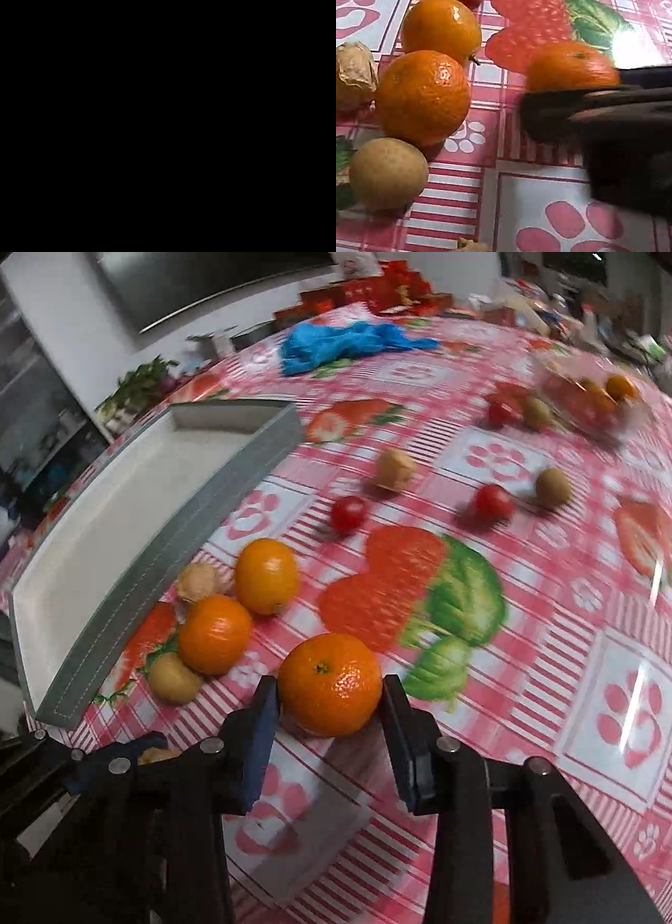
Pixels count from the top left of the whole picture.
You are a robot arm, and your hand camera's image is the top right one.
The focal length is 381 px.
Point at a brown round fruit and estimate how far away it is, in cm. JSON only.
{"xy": [389, 173], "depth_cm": 12.4}
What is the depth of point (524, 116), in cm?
13.8
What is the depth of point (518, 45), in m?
0.184
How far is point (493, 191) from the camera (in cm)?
14.4
